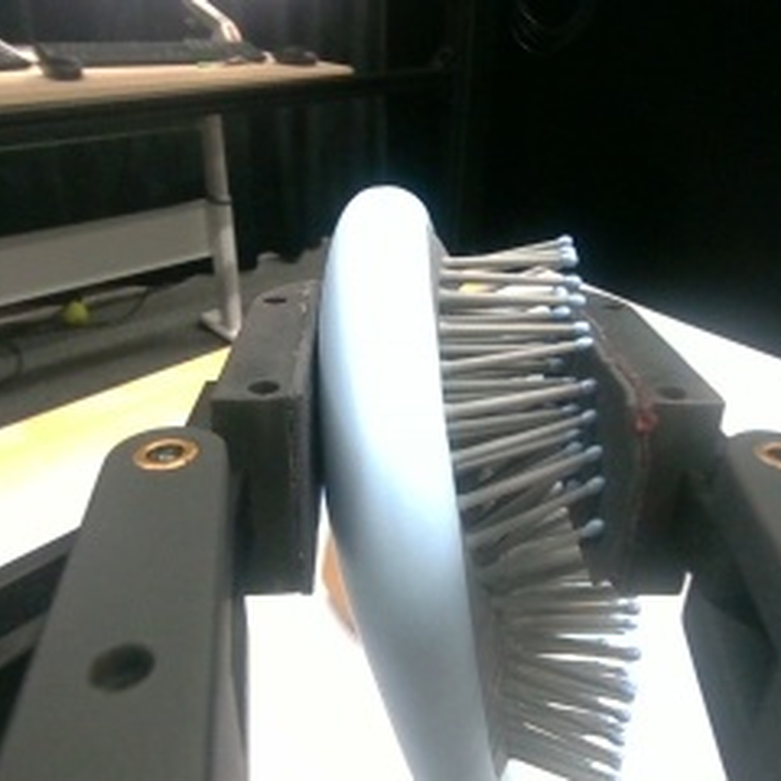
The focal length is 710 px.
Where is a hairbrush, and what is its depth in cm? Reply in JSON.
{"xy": [411, 489], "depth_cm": 8.5}
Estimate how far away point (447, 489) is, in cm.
8.6
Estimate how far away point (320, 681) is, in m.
0.30
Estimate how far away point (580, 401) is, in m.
0.10
